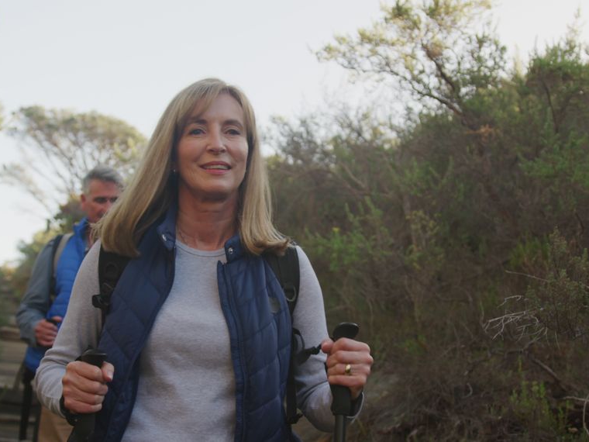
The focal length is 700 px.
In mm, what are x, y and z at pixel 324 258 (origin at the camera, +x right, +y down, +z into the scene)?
(324, 409, 7620)

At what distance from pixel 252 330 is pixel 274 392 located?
20 cm

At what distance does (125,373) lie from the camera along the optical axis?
205cm

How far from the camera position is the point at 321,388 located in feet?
7.41

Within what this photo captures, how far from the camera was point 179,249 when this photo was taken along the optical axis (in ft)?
7.67

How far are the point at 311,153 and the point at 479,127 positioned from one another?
2836mm

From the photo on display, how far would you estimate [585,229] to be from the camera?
17.7 feet

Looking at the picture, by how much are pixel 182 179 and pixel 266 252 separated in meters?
0.40

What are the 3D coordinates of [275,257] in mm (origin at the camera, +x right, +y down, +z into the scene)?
(-64, 122, 2369)

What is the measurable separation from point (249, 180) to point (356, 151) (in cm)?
588

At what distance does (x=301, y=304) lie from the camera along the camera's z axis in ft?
7.66

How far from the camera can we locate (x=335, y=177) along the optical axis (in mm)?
8488

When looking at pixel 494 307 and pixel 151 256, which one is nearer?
pixel 151 256

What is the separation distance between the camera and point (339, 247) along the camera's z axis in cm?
664

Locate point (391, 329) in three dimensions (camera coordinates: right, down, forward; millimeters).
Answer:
(824, 922, 5939)

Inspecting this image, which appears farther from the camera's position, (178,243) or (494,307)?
(494,307)

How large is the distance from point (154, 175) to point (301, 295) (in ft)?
2.14

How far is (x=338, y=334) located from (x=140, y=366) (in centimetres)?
61

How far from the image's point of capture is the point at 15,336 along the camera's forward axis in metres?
12.0

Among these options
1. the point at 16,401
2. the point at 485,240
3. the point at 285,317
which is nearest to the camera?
the point at 285,317

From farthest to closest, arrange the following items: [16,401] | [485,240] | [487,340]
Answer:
1. [16,401]
2. [485,240]
3. [487,340]

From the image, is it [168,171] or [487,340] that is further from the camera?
[487,340]

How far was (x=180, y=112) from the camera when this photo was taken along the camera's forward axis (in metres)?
2.42
